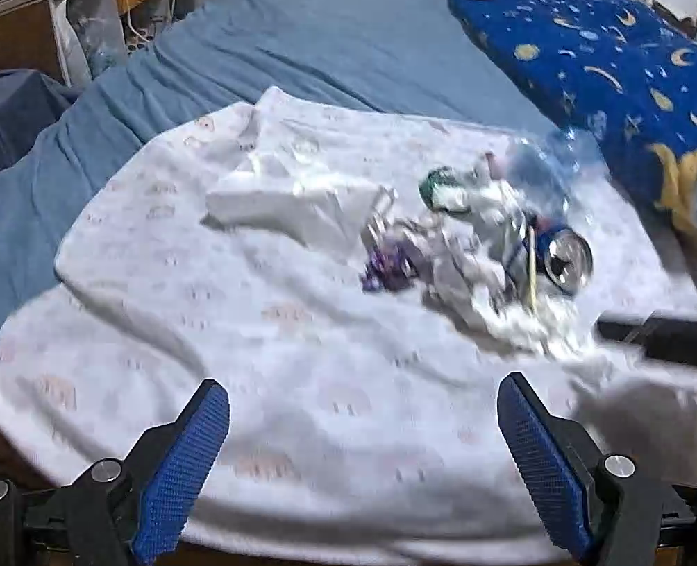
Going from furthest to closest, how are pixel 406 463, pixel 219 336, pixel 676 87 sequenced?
pixel 676 87 → pixel 219 336 → pixel 406 463

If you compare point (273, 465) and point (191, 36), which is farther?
point (191, 36)

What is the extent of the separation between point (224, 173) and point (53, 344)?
26.5 cm

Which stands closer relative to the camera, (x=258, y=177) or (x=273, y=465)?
(x=273, y=465)

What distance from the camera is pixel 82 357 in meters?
0.249

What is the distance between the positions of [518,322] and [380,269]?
0.119 m

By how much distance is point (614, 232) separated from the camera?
1.444 ft

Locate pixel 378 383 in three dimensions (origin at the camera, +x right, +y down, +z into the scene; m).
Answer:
(0.018, 0.062, 0.258)

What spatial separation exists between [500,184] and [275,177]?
22.4cm

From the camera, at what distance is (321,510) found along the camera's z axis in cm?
21.0

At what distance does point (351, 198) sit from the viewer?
14.05 inches

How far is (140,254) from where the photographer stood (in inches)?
13.75

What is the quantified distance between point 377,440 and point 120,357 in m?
0.176

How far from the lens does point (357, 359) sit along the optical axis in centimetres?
27.7

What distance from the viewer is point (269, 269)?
0.356 m

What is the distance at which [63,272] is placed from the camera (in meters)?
0.326

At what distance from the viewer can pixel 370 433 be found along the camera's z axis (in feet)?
0.742

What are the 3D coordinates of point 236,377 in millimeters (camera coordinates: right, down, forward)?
(-68, 57, 248)

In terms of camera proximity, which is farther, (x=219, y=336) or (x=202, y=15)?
(x=202, y=15)

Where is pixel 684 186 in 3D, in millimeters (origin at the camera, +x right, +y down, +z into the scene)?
(390, -111, 373)

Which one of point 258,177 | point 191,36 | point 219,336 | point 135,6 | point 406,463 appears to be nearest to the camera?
point 406,463

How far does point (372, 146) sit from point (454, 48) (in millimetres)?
523

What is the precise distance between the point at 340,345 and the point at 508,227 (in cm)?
20.6
